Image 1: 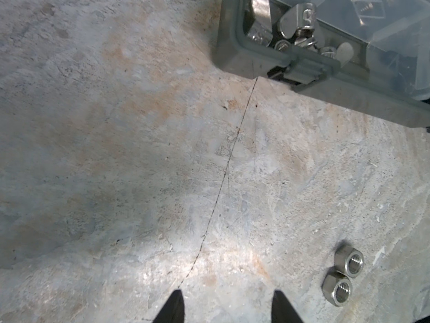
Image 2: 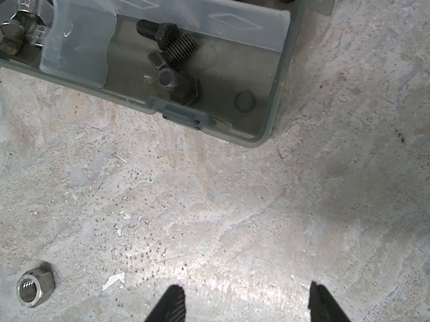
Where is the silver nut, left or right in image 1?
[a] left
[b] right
[b] right
